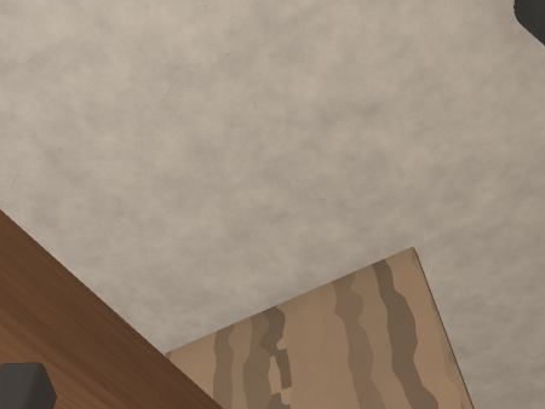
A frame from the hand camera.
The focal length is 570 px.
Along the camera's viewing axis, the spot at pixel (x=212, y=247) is 0.998 m out.
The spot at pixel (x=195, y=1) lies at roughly 0.738 m from the camera.
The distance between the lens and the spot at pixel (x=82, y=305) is 0.163 m.
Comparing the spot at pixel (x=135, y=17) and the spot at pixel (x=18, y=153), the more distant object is the spot at pixel (x=18, y=153).
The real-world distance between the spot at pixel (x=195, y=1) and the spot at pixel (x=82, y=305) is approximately 0.646 m.
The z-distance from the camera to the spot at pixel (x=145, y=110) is 0.830 m.
